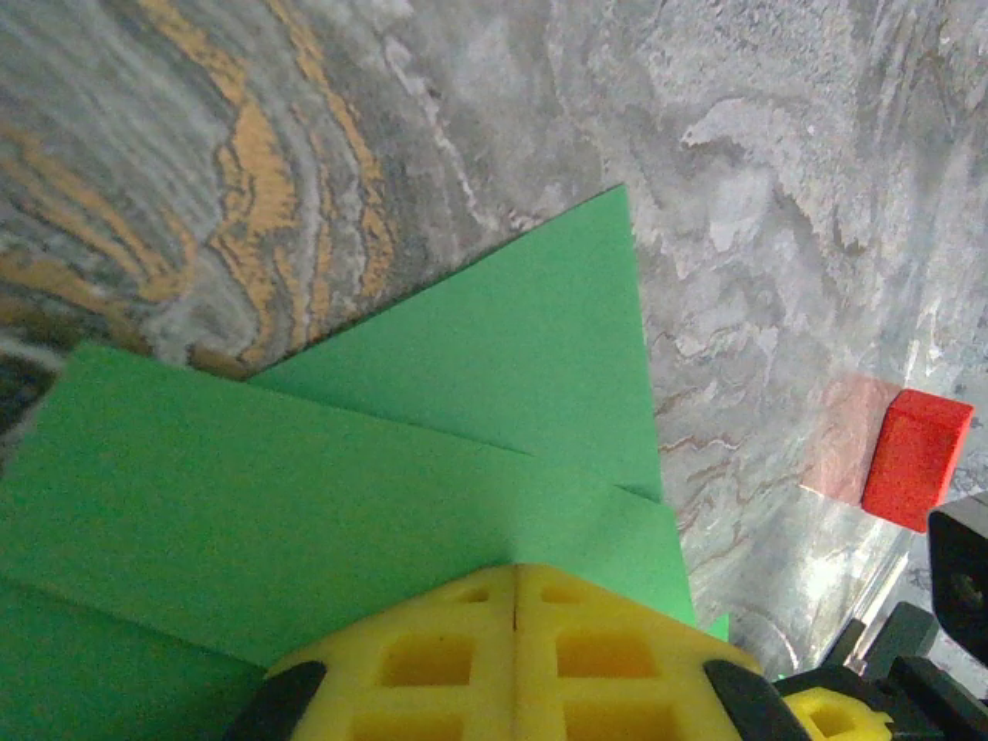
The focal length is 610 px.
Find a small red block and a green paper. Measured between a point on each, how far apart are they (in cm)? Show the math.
Small red block: pixel (923, 428), depth ≈ 27.7 cm
Green paper: pixel (235, 517), depth ≈ 5.6 cm
Gap in the image plane ≈ 22.0 cm
Depth gap = 27.7 − 5.6 = 22.1 cm
Total distance = √(gap in the image plane² + depth gap²) = √(22.0² + 22.1²) = 31.2 cm
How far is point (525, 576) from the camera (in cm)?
8.2
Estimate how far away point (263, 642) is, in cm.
6.1
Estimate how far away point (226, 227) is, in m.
0.049
